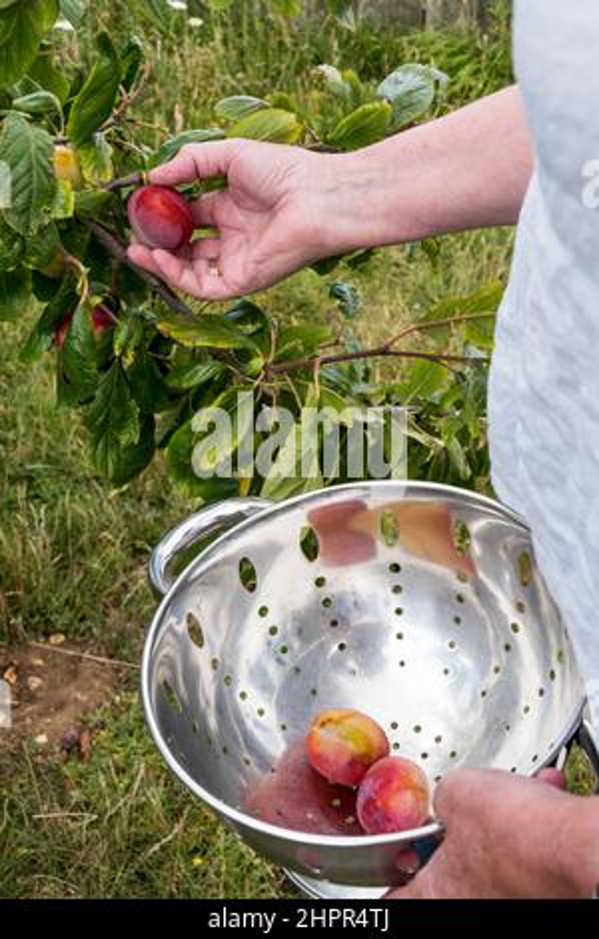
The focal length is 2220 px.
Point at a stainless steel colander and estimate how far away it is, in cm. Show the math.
Position in the image: (354, 642)
Opposite edges: (142, 678), (562, 626)
Span in pixels = sqrt((562 - 142)^2 + (678 - 626)^2) = 423 px
True span ≈ 26.0 cm
Distance = focal length * true span / span in pixels = 2220 * 26.0 / 423 = 136.5 cm
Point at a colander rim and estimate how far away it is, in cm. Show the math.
Position in the image: (280, 828)
Opposite edges: (232, 820), (428, 484)
Span in pixels = sqrt((428 - 232)^2 + (820 - 484)^2) = 389 px
True span ≈ 19.9 cm
Distance = focal length * true span / span in pixels = 2220 * 19.9 / 389 = 113.6 cm
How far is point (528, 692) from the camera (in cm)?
134.2
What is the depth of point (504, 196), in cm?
132.0
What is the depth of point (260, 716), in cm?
136.3
